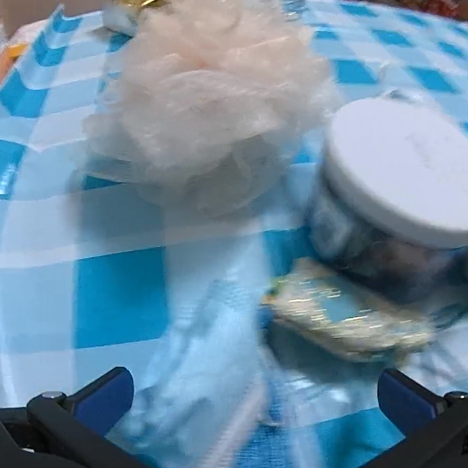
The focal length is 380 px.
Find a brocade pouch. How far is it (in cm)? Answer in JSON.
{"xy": [346, 317], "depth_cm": 16.4}
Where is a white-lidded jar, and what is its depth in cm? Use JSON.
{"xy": [406, 196], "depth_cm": 14.7}
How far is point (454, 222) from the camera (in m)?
0.14
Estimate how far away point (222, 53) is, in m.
0.15
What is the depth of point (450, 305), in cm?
20.2
